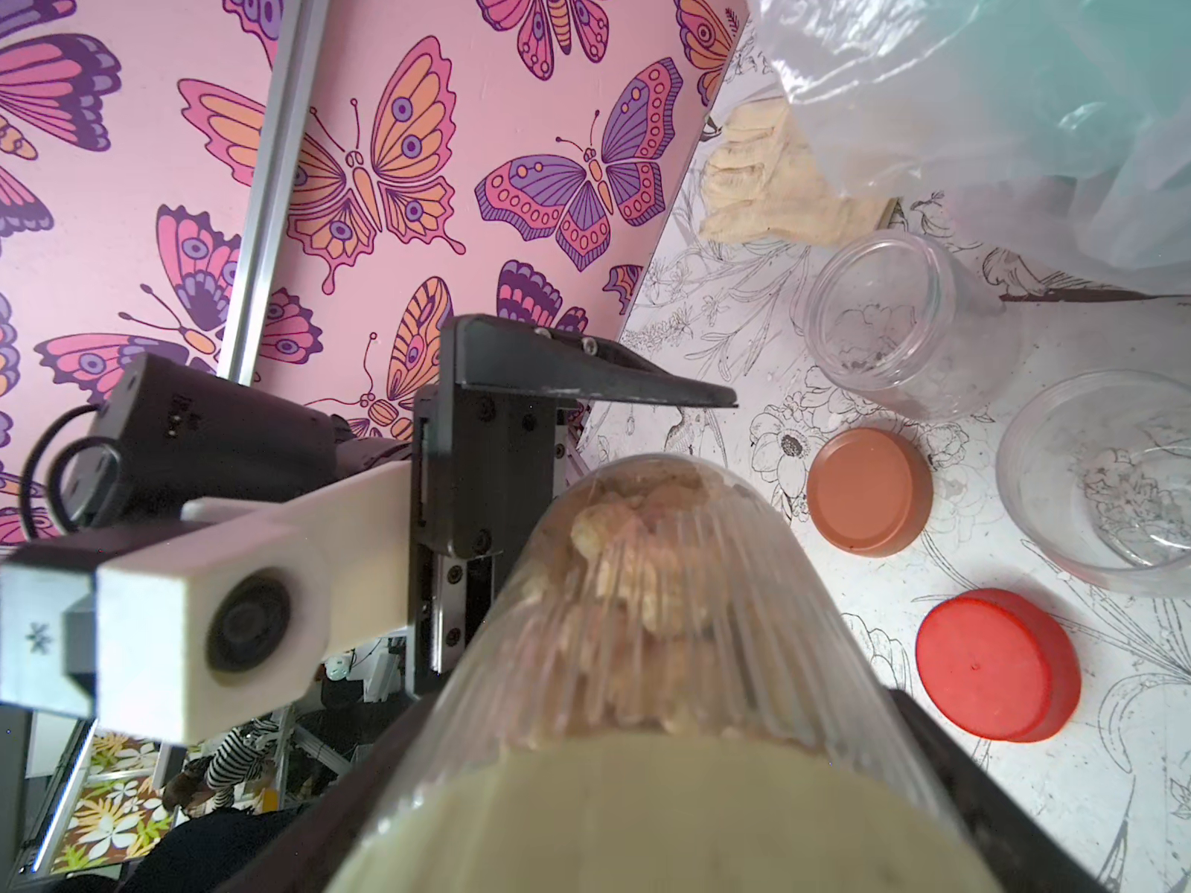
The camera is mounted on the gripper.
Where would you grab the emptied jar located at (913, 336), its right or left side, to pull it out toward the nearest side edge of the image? Right.
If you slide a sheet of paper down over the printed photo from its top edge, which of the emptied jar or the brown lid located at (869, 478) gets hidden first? The emptied jar.
